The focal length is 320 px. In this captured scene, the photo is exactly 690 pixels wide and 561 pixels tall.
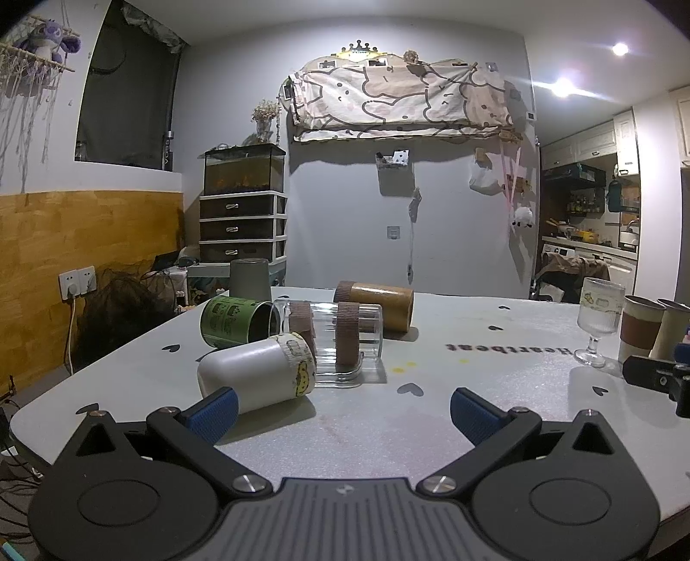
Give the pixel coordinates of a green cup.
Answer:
[235,322]

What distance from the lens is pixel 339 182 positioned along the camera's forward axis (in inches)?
51.10

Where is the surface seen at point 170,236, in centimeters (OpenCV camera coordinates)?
(-81.9, -37.2, 133.8)

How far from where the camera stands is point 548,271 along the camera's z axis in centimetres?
125.2

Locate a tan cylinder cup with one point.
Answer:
(397, 308)

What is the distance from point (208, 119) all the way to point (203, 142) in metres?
0.126

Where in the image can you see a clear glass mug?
(341, 335)

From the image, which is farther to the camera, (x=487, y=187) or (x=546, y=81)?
(x=546, y=81)

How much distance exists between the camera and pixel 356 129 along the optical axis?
1.186m

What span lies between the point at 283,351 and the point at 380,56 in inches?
57.04

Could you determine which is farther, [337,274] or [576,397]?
[337,274]

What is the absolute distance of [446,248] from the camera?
1320 millimetres

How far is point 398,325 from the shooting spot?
495 mm

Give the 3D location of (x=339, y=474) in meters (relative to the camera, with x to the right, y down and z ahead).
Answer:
(-0.004, 0.116, 0.216)

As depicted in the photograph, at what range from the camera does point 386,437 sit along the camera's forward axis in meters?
0.259

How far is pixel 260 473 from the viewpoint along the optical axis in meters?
0.211

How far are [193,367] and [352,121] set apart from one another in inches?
47.58

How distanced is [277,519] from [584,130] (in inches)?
128.30

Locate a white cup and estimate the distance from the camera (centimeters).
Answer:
[255,373], 26.7 centimeters

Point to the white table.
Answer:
(388, 423)

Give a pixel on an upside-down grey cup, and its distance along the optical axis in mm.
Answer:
(250, 278), 470 mm

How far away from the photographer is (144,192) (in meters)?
1.105

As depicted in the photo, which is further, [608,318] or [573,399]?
[608,318]
